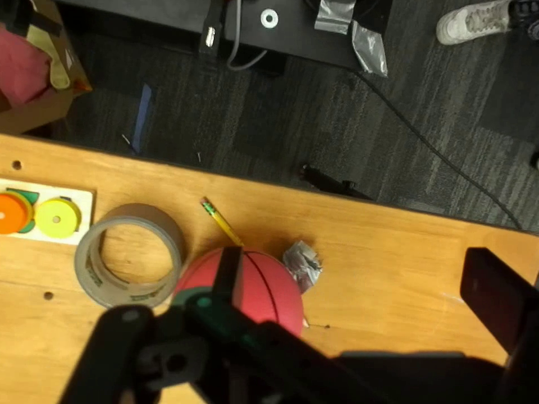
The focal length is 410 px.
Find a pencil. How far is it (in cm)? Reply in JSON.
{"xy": [206, 203], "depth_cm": 40.2}
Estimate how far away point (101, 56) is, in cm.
116.9
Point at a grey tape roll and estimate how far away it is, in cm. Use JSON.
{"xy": [106, 288], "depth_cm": 39.0}
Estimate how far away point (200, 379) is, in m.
0.115
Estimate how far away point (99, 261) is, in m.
0.403
